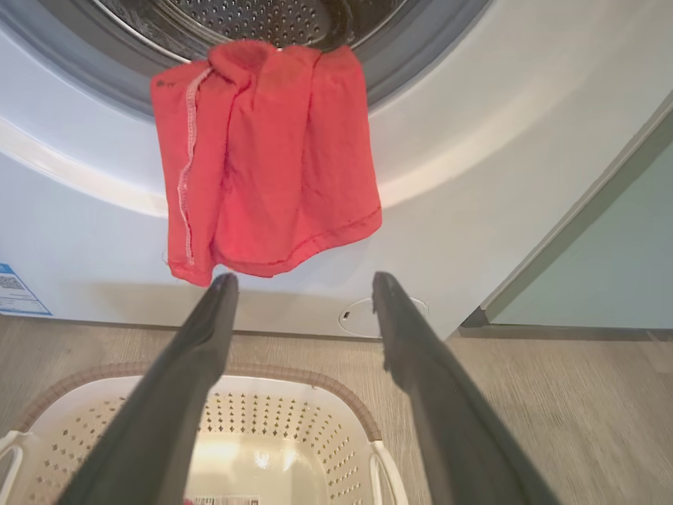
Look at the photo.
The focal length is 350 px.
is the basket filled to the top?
No, it's mostly empty.

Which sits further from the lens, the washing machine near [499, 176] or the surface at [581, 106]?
The washing machine near [499, 176]

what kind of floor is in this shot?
It's a greyish-brown floor with a wood-grain look.

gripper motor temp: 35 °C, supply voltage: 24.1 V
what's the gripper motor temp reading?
35 °C

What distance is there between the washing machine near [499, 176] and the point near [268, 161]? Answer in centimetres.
17.7 centimetres

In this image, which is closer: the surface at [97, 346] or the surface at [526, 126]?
The surface at [526, 126]

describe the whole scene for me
A red cloth hangs over the lip of a front-loading washing machine with its metal drum visible above. A cream perforated laundry basket sits on the wood-look floor below. Two dark gripper fingers reach in from the bottom of the view.

